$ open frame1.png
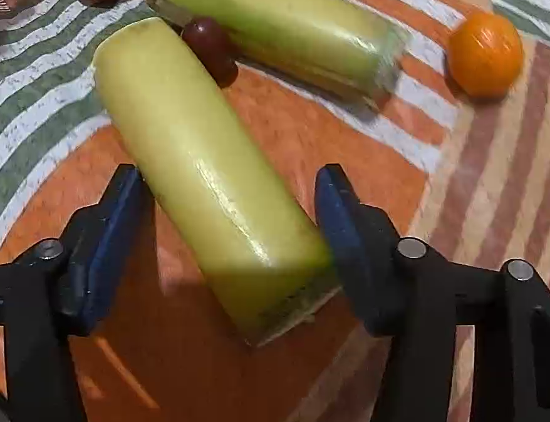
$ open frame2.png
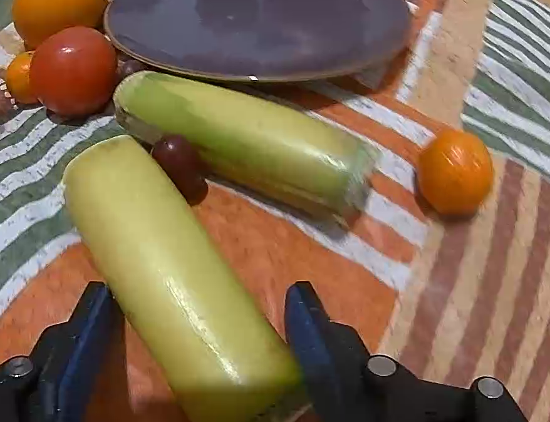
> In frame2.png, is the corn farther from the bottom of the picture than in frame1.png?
no
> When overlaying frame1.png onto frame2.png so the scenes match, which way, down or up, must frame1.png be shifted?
down
